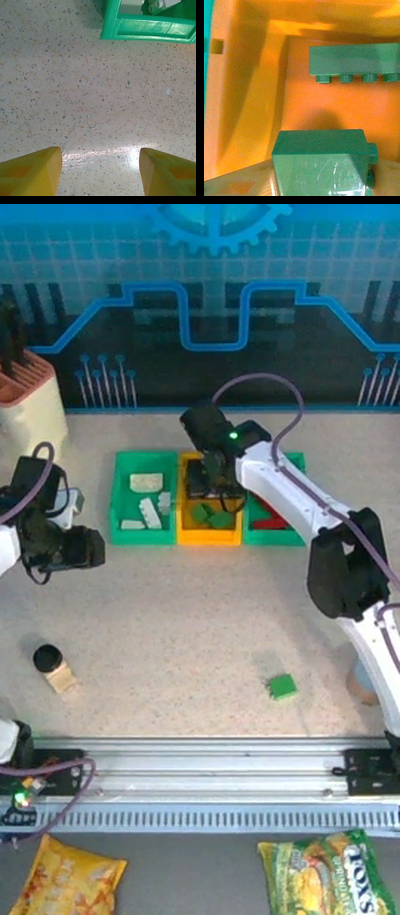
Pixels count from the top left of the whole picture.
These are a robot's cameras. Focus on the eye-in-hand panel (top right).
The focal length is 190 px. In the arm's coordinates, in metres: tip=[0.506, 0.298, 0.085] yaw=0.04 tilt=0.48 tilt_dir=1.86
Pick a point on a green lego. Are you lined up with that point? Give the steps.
Green lego: pixel (322, 171)
Where the gripper would land: (327, 167)
Gap right in the image ~ -0.001 m
Gap up in the image ~ 0.004 m
Image right, in the arm's axes = (cos(yaw), sin(yaw)) = (cos(0.04), sin(0.04)) = (0.999, 0.040)
Image up, in the arm's axes = (-sin(yaw), cos(yaw)) = (-0.040, 0.999)
Move = gap right * image right + gap up * image up = -0.001 * (0.999, 0.040) + 0.004 * (-0.040, 0.999) = (-0.001, 0.004) m
Goal = tip + move = (0.506, 0.298) + (-0.001, 0.004) = (0.505, 0.302) m
Distance to move = sqrt((-0.001)**2 + 0.004**2) = 0.004 m
Lined up (within 0.02 m)? 0.004 < 0.02, so yes
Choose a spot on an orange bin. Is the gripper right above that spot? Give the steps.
Orange bin: pixel (251, 75)
Where the gripper would land: (327, 167)
Gap right in the image ~ -0.043 m
Gap up in the image ~ 0.048 m
Image right, in the arm's axes = (cos(yaw), sin(yaw)) = (cos(0.04), sin(0.04)) = (0.999, 0.040)
Image up, in the arm's axes = (-sin(yaw), cos(yaw)) = (-0.040, 0.999)
Move = gap right * image right + gap up * image up = -0.043 * (0.999, 0.040) + 0.048 * (-0.040, 0.999) = (-0.045, 0.046) m
Goal = tip + move = (0.506, 0.298) + (-0.045, 0.046) = (0.461, 0.344) m
Distance to move = sqrt((-0.045)**2 + 0.046**2) = 0.064 m
Lined up (within 0.02 m)? 0.064 >= 0.02, so no
